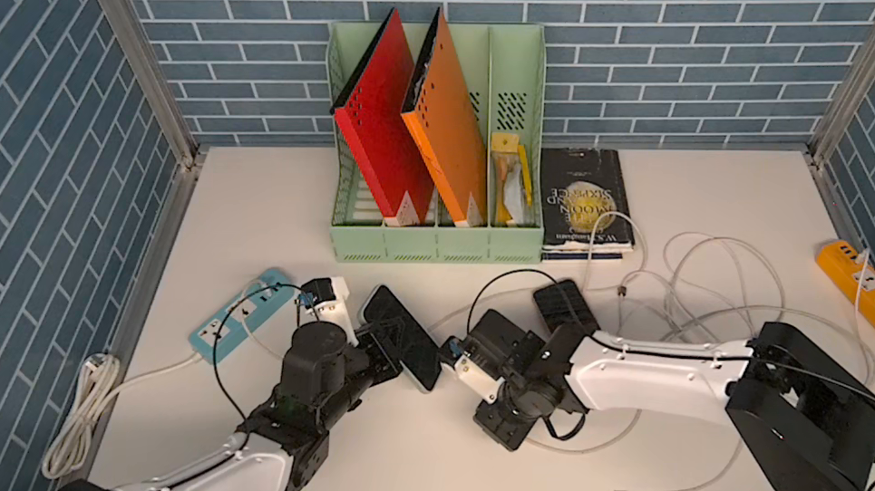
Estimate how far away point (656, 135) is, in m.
1.26
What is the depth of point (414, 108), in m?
0.85
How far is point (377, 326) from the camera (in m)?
0.79
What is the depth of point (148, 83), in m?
1.14
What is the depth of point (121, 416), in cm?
91.7
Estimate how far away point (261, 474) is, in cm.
59.6
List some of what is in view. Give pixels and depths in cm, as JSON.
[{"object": "green plastic file organizer", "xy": [501, 68], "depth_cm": 109.0}, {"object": "yellow small booklet", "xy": [513, 171], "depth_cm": 115.0}, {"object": "red folder", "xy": [368, 109], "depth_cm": 88.5}, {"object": "orange folder", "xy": [437, 111], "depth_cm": 89.2}]
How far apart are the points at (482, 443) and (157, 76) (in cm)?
79.2
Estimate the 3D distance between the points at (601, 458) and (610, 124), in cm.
61.1
